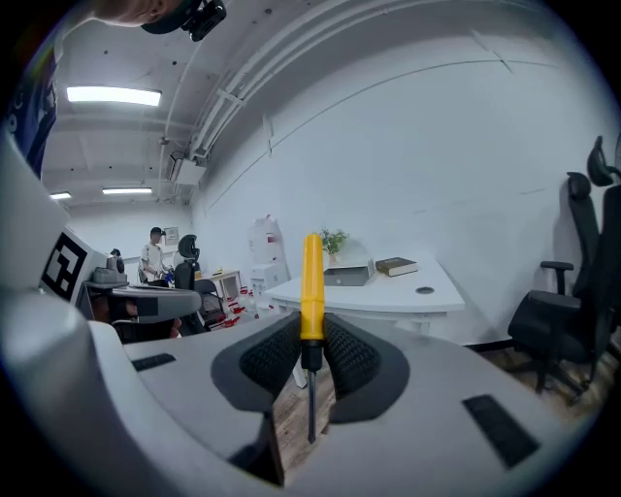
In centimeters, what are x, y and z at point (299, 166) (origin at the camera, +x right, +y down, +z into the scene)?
(-13.2, -75.7, 132.8)

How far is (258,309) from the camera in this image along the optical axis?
4.828 ft

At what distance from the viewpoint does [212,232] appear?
114.60 inches

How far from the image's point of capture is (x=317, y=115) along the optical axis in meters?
1.14

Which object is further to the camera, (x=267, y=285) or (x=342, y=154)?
(x=267, y=285)

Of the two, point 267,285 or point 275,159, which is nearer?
point 267,285

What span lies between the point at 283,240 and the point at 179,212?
4907 mm

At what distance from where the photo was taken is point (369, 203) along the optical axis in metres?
1.00

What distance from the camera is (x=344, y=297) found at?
22.47 inches

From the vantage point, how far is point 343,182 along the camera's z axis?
1095 millimetres

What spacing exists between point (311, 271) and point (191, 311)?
0.14 m

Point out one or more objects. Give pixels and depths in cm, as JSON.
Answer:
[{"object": "grey open container", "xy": [348, 276], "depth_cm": 68.1}, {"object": "screwdriver", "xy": [311, 290], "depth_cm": 11.4}]

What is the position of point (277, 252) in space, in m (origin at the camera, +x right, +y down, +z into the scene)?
(-0.392, 0.094, 1.575)

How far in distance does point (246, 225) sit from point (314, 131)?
1482 millimetres

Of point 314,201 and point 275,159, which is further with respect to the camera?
point 275,159

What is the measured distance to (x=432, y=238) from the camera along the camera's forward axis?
78.1 centimetres

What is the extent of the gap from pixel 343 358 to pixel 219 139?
3.88 m

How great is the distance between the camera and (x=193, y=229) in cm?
407.2
